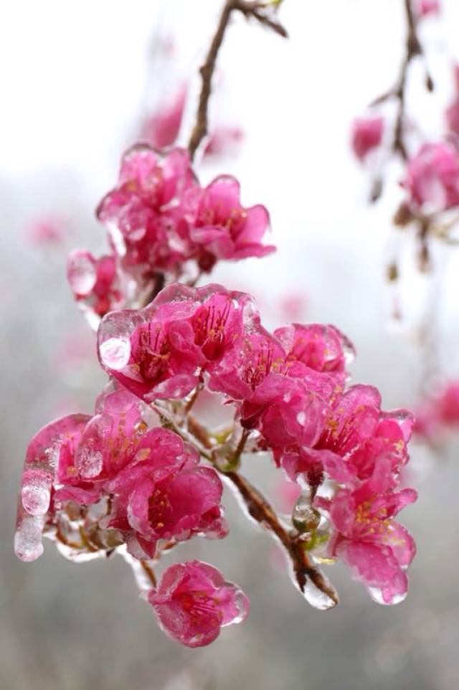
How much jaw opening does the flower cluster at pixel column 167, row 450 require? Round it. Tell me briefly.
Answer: About 10 cm.
